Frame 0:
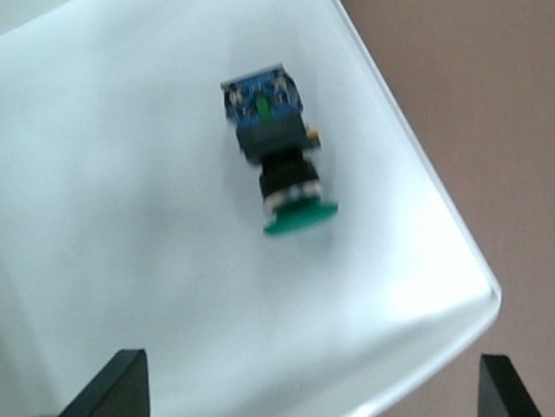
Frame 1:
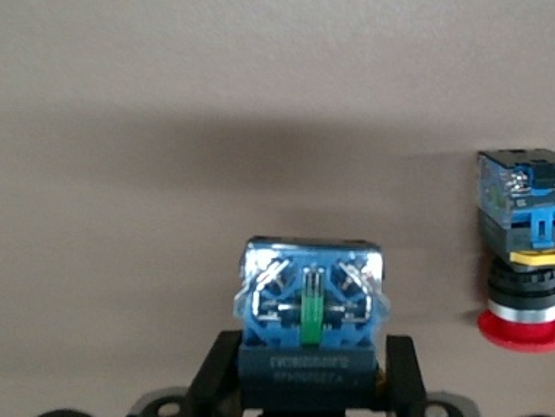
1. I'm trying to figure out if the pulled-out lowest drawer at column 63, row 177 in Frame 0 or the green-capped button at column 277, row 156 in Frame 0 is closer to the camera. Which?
the green-capped button
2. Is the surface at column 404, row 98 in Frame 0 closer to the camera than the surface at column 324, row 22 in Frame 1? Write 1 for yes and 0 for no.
0
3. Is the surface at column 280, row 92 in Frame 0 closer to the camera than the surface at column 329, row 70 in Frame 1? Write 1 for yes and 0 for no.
0
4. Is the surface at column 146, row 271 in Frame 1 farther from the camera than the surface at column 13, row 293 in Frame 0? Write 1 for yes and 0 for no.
0
